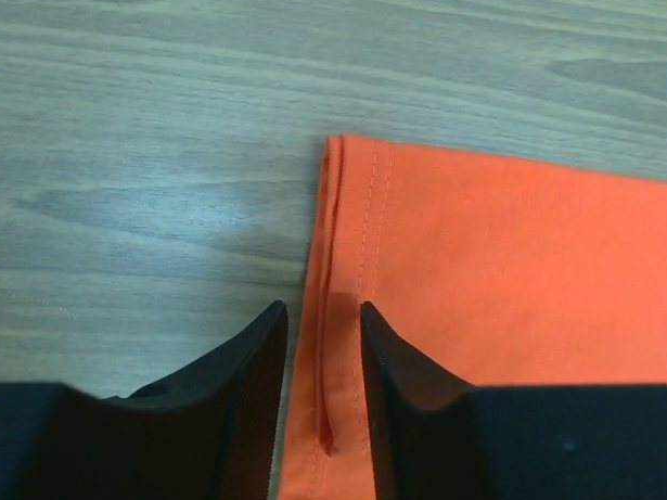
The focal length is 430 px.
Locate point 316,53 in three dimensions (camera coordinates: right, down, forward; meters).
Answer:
(-0.006, -0.070, 0.152)

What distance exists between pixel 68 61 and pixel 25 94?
0.018 metres

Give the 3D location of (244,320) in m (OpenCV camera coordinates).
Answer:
(-0.033, 0.026, 0.159)

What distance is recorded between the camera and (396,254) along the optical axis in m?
0.161

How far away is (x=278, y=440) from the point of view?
0.168m

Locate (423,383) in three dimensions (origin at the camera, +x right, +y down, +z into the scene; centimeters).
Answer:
(1.6, 2.4, 7.7)

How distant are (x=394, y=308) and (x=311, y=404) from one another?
1.92 inches

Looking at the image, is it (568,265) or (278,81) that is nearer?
(278,81)

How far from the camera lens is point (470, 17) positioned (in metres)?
0.158

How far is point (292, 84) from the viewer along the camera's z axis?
152 mm

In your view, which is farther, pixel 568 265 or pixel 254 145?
pixel 568 265

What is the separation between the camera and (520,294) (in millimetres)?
172

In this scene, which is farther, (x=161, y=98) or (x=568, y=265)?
(x=568, y=265)

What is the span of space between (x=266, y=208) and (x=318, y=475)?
10.7 cm

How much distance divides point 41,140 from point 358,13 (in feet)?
0.386

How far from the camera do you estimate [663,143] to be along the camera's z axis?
17.3 cm

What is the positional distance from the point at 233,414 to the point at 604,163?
0.571ft

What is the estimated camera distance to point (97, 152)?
5.75 inches

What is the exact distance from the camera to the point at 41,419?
0.032 meters

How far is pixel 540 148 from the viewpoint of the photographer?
0.167 m
